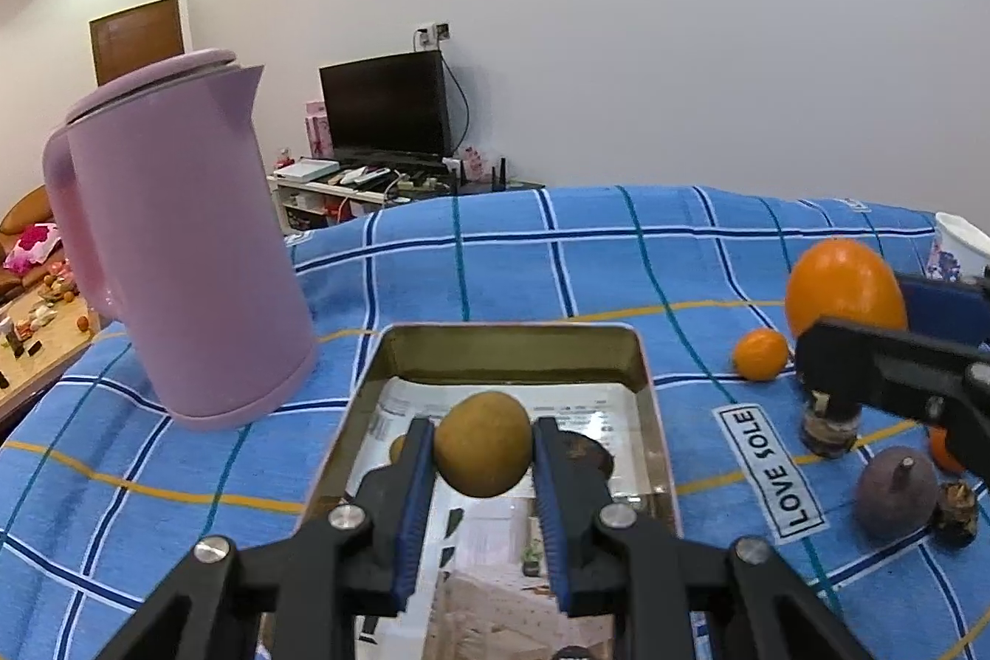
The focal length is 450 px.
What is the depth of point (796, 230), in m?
0.366
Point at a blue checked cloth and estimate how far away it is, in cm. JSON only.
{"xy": [571, 257], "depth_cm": 36.3}
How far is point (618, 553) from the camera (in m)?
0.071
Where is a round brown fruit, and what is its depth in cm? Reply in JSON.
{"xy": [485, 452], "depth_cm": 10.4}
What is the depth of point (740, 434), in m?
0.226
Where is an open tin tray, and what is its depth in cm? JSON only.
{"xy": [509, 345], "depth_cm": 26.7}
